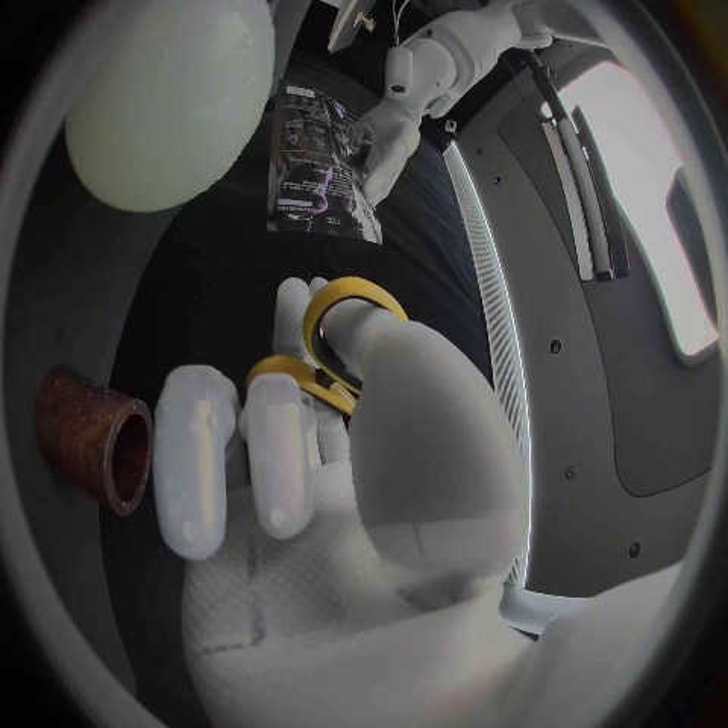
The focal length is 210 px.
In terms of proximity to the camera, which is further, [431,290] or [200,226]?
[431,290]

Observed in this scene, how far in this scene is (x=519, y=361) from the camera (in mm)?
1166

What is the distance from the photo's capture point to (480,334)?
4.484 feet

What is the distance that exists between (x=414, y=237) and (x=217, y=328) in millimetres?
1091

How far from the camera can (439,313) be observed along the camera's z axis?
1.088 metres

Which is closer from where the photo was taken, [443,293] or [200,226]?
[200,226]

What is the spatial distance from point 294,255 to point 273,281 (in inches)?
4.73

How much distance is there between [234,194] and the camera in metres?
0.566

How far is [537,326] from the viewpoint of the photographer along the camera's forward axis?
3.475ft

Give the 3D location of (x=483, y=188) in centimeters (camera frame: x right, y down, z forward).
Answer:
(121.4, -135.9, 150.1)

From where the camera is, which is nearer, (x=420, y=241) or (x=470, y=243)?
(x=420, y=241)

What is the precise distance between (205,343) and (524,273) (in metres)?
1.845

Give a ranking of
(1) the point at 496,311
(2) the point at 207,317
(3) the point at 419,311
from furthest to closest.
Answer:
1. (1) the point at 496,311
2. (3) the point at 419,311
3. (2) the point at 207,317

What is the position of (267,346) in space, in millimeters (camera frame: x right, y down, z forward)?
(-260, -37, 552)

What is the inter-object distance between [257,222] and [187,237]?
0.243 m

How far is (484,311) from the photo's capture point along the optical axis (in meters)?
1.447

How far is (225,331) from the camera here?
49.7 centimetres

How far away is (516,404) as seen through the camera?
1.136 meters

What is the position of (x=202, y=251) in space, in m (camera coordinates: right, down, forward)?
(-0.482, -0.277, 0.488)

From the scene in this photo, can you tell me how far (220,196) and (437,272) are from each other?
1.166 metres

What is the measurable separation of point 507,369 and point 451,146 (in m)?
2.344

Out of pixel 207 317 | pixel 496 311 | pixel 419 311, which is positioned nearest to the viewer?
pixel 207 317

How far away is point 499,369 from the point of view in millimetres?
1288
